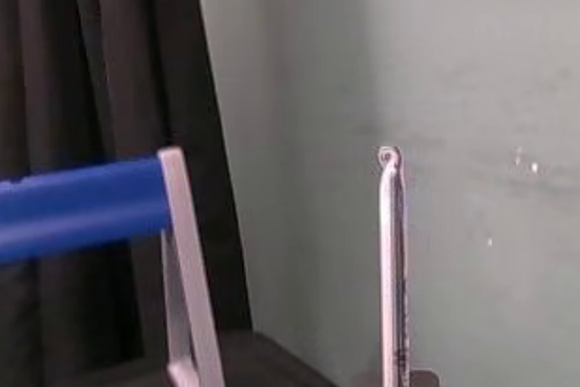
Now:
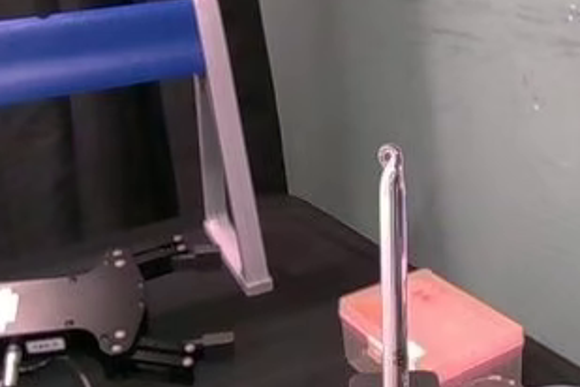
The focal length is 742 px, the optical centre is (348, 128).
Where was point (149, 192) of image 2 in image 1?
[112, 322]
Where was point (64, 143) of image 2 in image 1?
[28, 274]
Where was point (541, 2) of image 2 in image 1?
[490, 144]
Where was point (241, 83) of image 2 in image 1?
[205, 216]
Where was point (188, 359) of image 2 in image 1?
out of view
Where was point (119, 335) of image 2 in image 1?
out of view
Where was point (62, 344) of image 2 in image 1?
out of view
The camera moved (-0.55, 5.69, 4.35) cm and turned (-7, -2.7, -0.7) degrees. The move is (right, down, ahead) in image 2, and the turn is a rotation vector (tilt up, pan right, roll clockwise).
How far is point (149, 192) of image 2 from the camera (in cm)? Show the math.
Match in image 1: (112, 322)
Lens distortion: small
Corrected for the turn = (112, 322) rotated by (7, 2.7, 0.7) degrees = (153, 223)
Shift in y = 223 - 192 = 31 px
Pixels from centre = 223 - 128 = 95 px
Depth = (focal length * move down - pixels from centre * move ahead) / shift = (742 * 5.69 - 95 * 4.35) / 31 = (4221.98 - 413.25) / 31 = 3808.73 / 31 = 122.9 cm
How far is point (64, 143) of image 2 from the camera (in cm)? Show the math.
Match in image 1: (28, 274)
Lens distortion: small
Corrected for the turn = (28, 274) rotated by (7, 2.7, 0.7) degrees = (72, 176)
Shift in y = 176 - 143 = 33 px
Pixels from centre = 176 - 128 = 48 px
Depth = (focal length * move down - pixels from centre * move ahead) / shift = (742 * 5.69 - 48 * 4.35) / 33 = (4221.98 - 208.8) / 33 = 4013.18 / 33 = 121.6 cm
